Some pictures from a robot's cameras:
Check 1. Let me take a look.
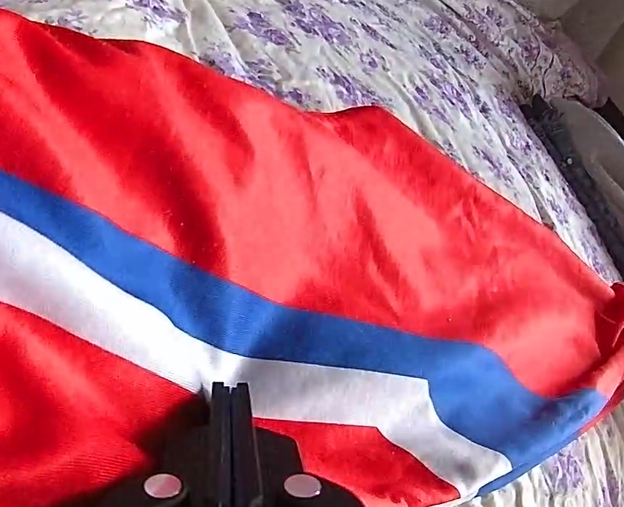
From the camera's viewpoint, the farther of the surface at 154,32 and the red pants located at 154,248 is the surface at 154,32.
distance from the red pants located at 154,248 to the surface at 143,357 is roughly 0.026m
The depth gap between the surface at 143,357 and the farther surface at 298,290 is 0.046m.
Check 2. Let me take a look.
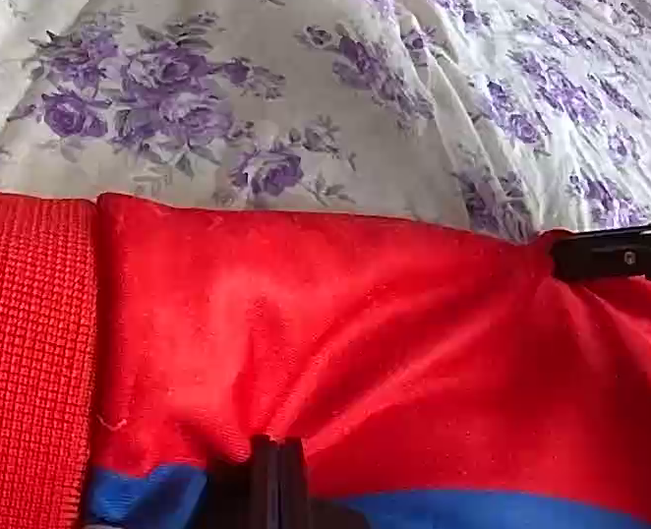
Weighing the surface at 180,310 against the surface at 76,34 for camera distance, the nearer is the surface at 180,310.
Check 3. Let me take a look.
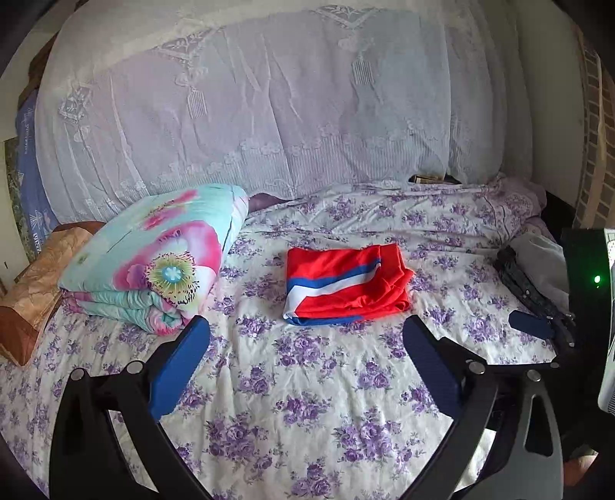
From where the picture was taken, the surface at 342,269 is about 0.440m away.
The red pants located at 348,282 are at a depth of 0.412m.
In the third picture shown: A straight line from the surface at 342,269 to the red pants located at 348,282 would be 0.036m long.
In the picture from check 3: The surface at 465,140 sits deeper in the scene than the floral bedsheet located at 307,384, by 0.226m.
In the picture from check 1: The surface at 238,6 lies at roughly 0.277m from the camera.
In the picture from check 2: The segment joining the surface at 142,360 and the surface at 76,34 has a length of 0.130m.
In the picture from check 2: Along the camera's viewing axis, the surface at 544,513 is 0.141m out.
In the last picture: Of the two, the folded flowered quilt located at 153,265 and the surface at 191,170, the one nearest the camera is the folded flowered quilt located at 153,265.
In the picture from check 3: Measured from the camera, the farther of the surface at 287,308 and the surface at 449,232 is the surface at 449,232.
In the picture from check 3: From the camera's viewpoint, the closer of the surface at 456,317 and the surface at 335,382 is the surface at 335,382.
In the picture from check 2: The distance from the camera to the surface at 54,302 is 0.094m.
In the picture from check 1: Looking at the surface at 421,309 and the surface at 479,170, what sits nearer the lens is the surface at 421,309.
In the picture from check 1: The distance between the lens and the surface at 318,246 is 0.146m.
